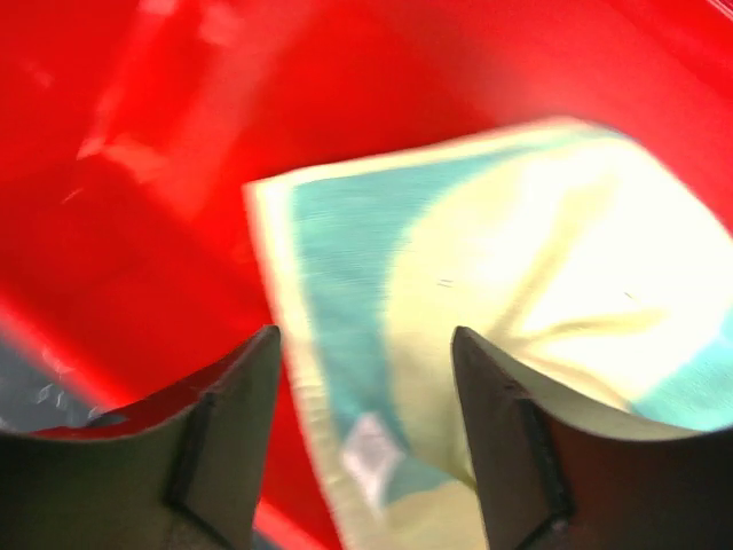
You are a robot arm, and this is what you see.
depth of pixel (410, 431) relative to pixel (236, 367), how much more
It's 13.1 cm farther away.
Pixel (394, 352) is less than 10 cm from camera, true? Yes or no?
no
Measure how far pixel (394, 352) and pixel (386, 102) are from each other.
12.1 cm
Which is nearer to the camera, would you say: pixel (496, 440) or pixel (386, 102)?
Looks like pixel (496, 440).
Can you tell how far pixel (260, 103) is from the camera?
About 21.2 cm from the camera.
